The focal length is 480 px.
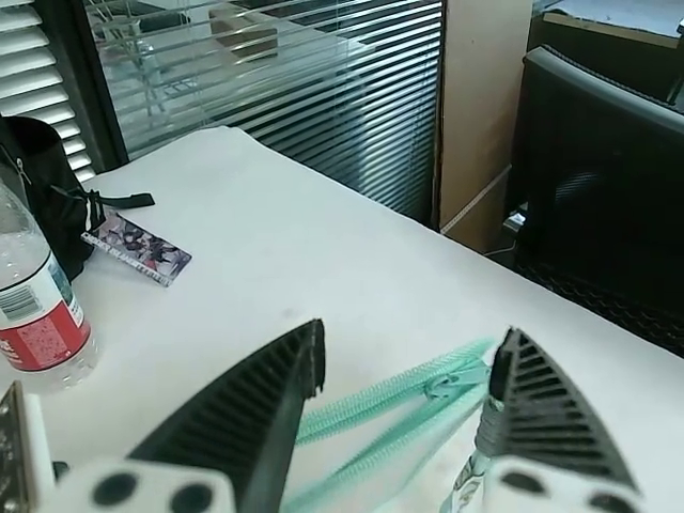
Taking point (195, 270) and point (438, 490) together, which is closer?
point (438, 490)

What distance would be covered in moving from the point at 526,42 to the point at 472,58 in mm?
291

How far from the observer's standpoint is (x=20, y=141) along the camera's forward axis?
18.34 inches

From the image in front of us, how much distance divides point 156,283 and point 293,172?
10.05 inches

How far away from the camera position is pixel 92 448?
0.369m

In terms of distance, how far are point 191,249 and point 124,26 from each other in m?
0.333

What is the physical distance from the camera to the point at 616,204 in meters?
0.518

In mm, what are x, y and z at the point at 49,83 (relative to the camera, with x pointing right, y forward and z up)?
(-369, 588, 211)

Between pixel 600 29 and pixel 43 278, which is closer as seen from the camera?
pixel 43 278

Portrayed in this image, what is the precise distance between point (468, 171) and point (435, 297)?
2.819 ft

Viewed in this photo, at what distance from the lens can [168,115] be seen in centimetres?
74.2

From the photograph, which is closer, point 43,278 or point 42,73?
point 43,278

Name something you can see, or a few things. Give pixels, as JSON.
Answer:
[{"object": "zipper", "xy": [428, 388]}]

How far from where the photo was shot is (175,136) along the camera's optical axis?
76.5 centimetres

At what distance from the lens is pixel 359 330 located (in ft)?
1.522

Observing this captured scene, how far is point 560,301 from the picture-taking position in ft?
1.626

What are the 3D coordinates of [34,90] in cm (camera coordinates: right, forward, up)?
(-38.2, 57.9, 20.0)

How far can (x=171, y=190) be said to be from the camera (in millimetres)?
636
